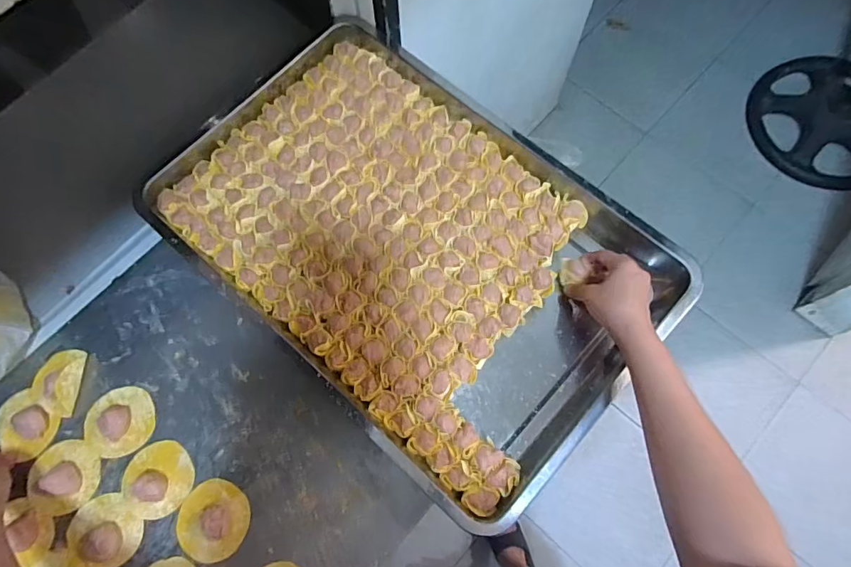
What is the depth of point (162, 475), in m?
0.509
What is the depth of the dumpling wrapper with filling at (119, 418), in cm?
54.1
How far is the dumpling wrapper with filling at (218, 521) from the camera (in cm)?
51.6
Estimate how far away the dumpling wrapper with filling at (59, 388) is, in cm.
55.1
